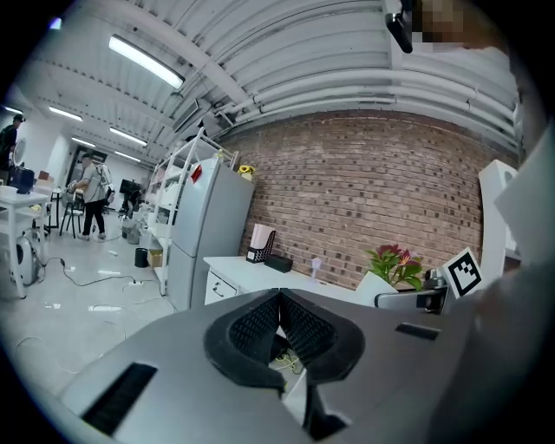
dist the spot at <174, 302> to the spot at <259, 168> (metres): 1.810
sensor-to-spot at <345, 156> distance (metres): 1.072
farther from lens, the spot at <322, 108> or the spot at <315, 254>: spot at <322, 108>
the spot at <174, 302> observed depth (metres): 1.026
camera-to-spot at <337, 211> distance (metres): 1.042
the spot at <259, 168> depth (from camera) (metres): 1.562
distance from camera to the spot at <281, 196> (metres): 1.336
